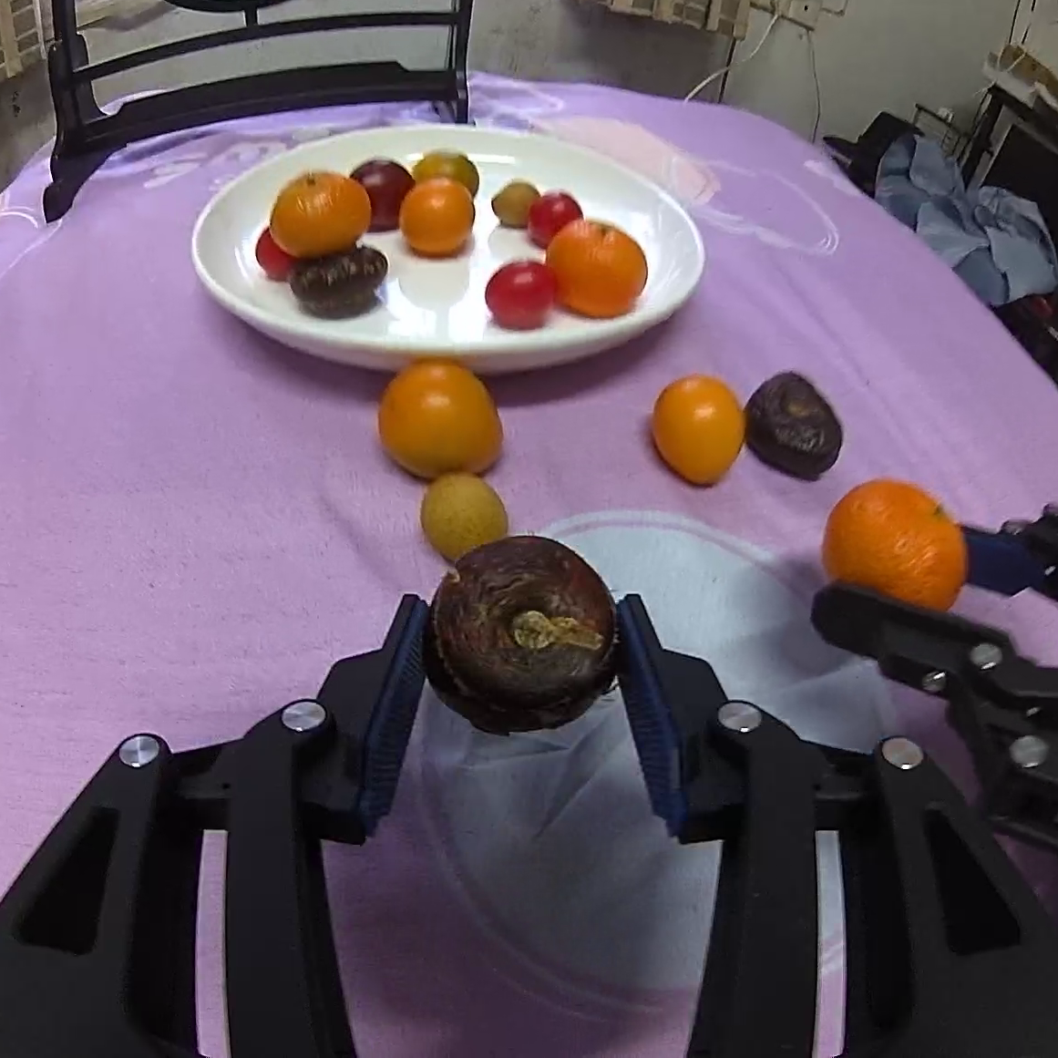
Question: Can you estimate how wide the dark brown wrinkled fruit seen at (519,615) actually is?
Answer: 1.4 inches

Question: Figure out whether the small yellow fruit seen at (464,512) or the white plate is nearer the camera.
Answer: the small yellow fruit

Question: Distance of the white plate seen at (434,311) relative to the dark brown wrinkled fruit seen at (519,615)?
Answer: 6.6 inches

